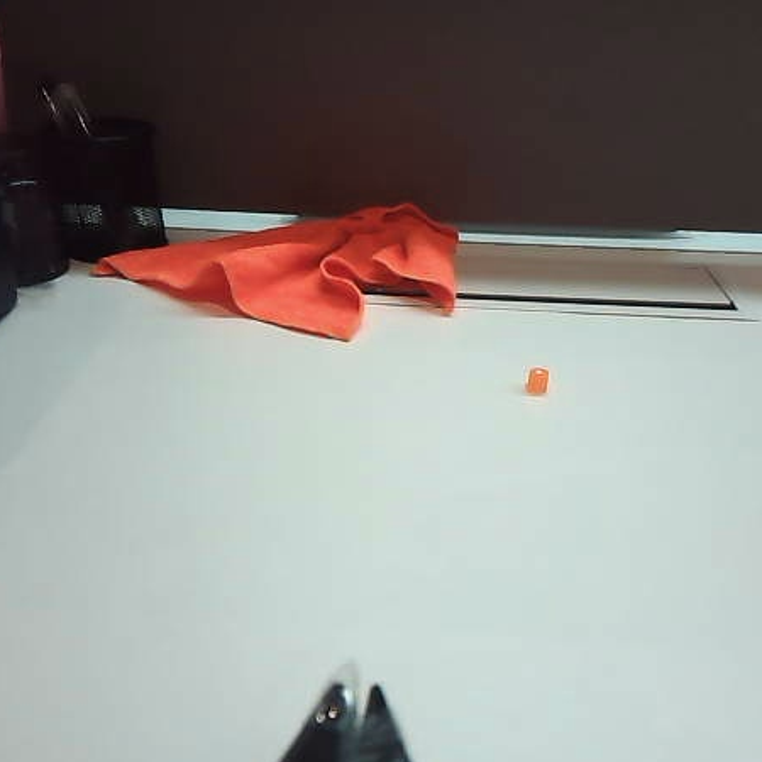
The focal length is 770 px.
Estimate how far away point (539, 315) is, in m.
0.565
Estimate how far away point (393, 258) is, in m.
0.595
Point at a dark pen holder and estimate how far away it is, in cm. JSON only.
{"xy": [102, 176], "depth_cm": 60.7}
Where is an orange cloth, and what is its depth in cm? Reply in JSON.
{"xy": [295, 275], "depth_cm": 58.2}
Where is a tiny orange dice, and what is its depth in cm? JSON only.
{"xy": [539, 376], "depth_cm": 46.2}
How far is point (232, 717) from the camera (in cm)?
26.4
